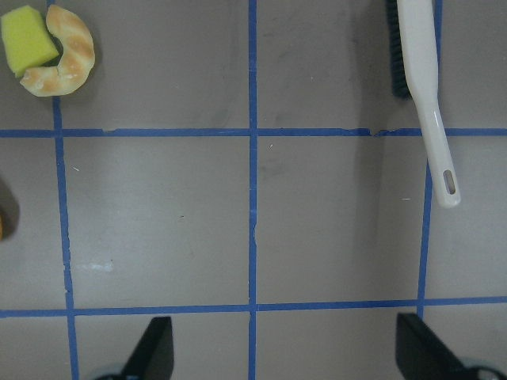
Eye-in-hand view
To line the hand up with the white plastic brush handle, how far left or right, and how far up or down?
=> 17.0 cm right, 23.8 cm up
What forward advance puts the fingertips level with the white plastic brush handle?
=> 28.0 cm
